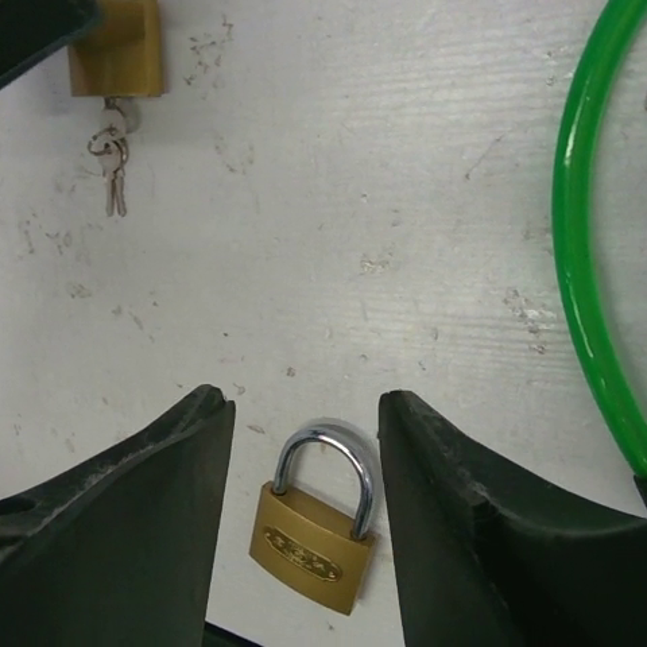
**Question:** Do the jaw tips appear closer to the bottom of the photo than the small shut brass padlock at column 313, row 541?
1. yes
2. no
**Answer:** 2. no

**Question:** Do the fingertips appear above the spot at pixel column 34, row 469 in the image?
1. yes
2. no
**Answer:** 1. yes

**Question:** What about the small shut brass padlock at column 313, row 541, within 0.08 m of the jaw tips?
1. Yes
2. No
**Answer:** 2. No

